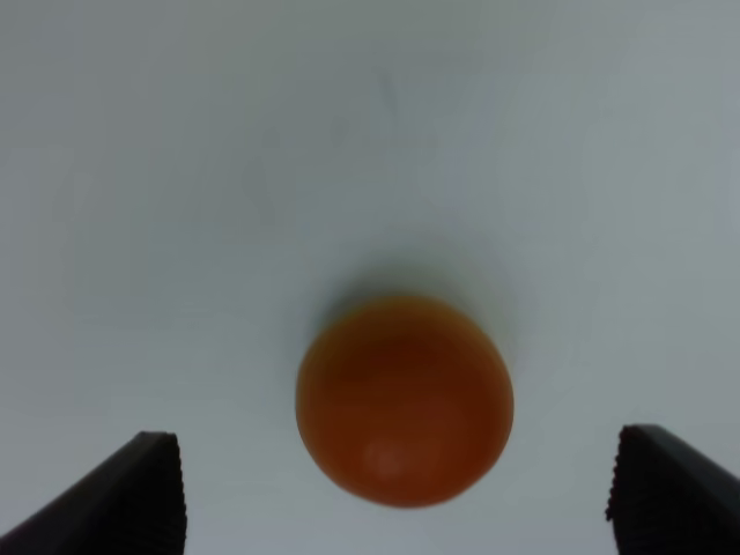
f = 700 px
**How far ahead of the fingertips is the fruit @ <404, 399>, measured along the gripper's pointing direction?**
about 7.3 centimetres

**side-to-side offset of the fruit @ <404, 399> from fingertips**
right 0.5 centimetres

